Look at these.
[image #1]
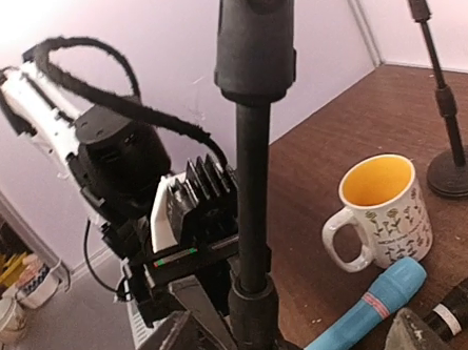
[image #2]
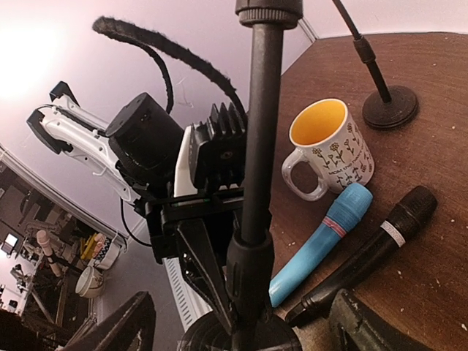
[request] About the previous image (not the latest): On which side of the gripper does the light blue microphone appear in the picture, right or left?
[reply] right
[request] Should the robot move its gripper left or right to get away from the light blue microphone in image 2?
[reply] left
